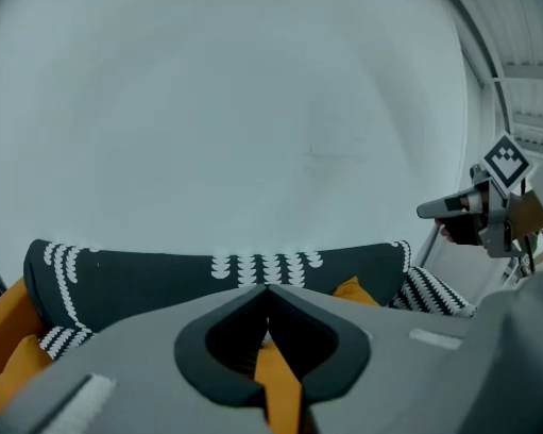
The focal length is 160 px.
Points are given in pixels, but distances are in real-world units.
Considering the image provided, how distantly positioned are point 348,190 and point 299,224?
7.43 inches

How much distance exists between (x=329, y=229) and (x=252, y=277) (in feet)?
0.916

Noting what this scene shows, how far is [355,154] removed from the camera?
1.412ft

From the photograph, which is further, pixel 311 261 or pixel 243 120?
pixel 311 261

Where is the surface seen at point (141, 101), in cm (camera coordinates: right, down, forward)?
(-29.8, -26.1, 25.6)

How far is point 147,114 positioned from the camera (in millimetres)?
270

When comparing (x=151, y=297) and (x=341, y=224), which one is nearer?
(x=151, y=297)

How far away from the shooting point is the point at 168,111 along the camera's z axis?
0.282 metres

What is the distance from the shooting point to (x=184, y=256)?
0.372 m

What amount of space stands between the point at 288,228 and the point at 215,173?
0.805 feet

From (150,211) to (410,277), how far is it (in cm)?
97.9

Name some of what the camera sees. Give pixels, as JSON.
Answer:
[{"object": "backrest", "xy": [135, 281]}]

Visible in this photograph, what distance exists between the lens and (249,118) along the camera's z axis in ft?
1.094

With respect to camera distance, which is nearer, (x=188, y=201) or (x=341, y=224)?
(x=188, y=201)

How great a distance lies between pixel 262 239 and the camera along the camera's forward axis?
44.6cm

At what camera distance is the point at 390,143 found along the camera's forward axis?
1.470 ft

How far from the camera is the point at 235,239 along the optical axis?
0.425m

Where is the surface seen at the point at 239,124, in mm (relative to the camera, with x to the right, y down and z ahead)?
(-74, -212, 334)
